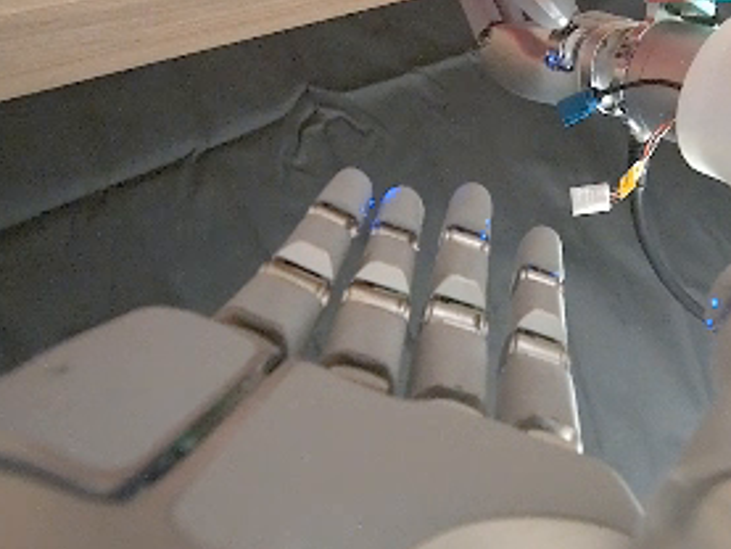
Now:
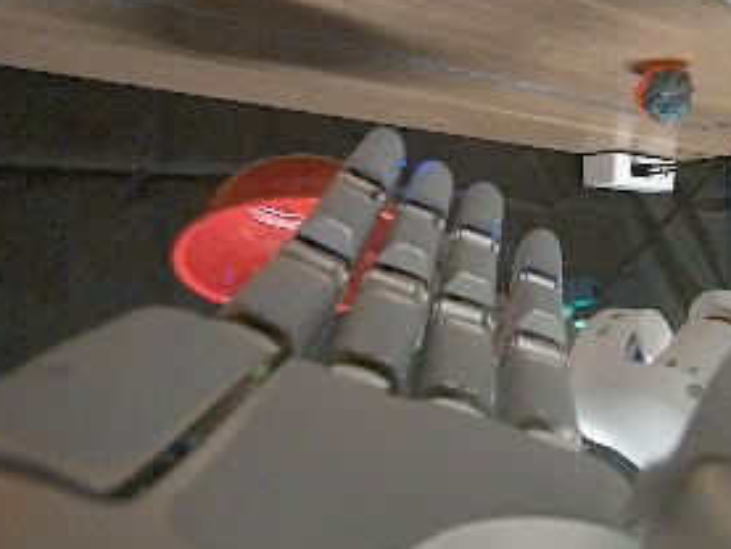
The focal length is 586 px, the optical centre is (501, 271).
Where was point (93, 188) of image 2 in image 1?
[155, 191]
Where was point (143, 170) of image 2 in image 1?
[192, 151]
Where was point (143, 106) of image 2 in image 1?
[161, 83]
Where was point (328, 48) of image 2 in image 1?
out of view
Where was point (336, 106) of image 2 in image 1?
out of view
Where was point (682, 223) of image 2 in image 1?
out of view
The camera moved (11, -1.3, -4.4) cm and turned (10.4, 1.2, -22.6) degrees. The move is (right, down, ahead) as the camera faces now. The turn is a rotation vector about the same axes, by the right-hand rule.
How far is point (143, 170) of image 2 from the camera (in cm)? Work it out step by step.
Same point in image 1: (192, 151)
Lens distortion: small, but non-square pixels can throw off triangulation
Depth ≈ 59.3 cm
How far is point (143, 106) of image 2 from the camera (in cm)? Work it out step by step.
Same point in image 1: (161, 83)
Lens distortion: small, but non-square pixels can throw off triangulation
Depth ≈ 59.1 cm
